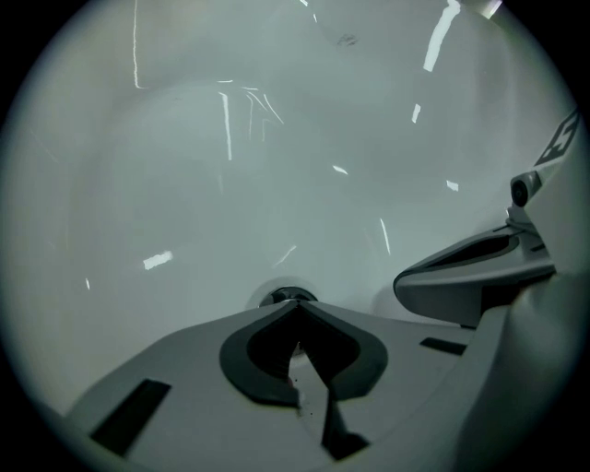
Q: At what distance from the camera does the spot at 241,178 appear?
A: Around 0.153m
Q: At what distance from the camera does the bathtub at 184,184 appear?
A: Around 0.128m
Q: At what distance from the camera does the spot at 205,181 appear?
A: Around 0.138m
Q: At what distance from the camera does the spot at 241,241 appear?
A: Around 0.130m
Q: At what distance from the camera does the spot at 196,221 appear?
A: Around 0.121m
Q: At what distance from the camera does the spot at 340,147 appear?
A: Around 0.189m
